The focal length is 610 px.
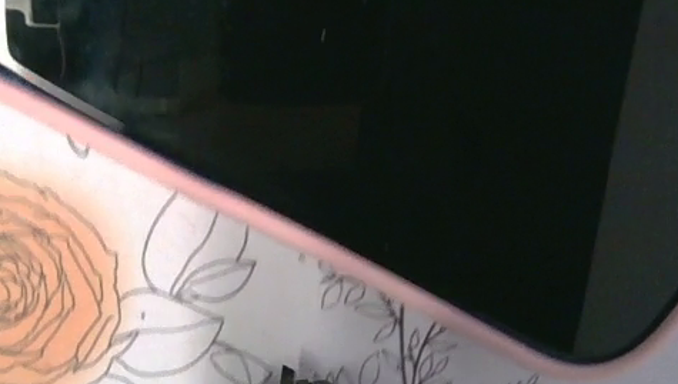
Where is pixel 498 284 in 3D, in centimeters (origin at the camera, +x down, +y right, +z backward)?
(1.4, 2.4, -9.7)

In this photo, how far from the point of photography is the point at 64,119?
3.26 inches

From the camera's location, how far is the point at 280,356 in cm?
9.8

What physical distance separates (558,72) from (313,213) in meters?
0.04

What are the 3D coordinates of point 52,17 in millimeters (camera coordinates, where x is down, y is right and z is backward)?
(-22, -37, -76)

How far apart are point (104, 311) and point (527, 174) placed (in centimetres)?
6.7

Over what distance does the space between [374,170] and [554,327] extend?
4.0cm

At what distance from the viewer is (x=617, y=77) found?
8.8 centimetres

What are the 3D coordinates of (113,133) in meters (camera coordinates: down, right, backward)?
(-0.008, -0.032, -0.083)

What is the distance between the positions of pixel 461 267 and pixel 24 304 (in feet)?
0.22

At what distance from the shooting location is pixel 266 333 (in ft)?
0.32

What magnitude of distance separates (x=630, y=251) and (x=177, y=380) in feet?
0.24

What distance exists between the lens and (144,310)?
0.09 metres

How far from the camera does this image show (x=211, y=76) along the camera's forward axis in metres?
0.08

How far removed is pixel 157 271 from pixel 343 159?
0.03m

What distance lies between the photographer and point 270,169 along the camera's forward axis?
0.09m

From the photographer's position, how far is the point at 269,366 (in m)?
0.10

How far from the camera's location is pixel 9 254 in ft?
0.29

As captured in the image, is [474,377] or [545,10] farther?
[474,377]
